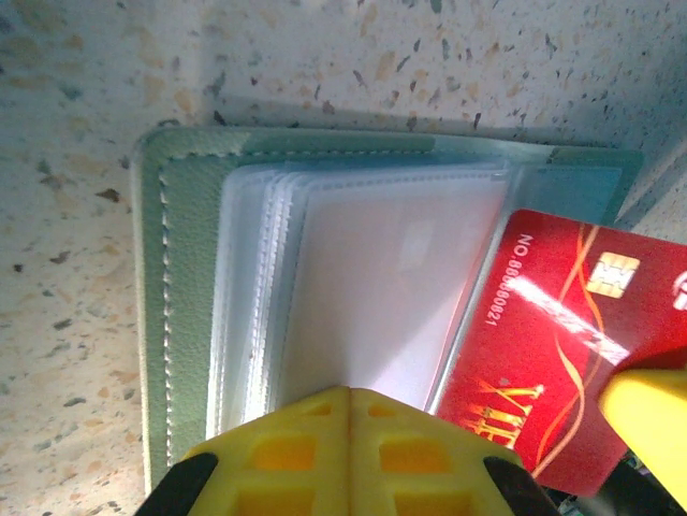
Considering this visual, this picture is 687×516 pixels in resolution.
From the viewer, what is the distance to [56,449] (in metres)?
0.07

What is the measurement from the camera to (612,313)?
10.1 cm

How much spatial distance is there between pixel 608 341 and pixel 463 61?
7.7cm

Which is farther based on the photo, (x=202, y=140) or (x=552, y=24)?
(x=552, y=24)

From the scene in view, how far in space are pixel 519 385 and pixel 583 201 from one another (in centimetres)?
6.1

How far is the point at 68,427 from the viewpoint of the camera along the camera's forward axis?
7.1 centimetres

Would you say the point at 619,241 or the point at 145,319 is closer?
the point at 145,319

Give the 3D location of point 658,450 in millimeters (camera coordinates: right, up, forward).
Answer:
(77, -47, 101)

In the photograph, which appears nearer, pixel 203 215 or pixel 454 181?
pixel 203 215

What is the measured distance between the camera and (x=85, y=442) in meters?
0.07

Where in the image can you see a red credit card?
(558, 354)

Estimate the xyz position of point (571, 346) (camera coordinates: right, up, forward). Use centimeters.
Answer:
(5.9, -2.3, 10.7)

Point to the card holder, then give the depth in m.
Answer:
(177, 323), 0.067 m

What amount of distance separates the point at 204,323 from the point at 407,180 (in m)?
0.04

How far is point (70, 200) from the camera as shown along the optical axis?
0.06m

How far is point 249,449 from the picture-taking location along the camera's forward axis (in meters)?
0.07

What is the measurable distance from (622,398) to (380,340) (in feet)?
0.22

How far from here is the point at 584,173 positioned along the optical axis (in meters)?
0.12

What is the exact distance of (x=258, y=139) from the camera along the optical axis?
6.2cm
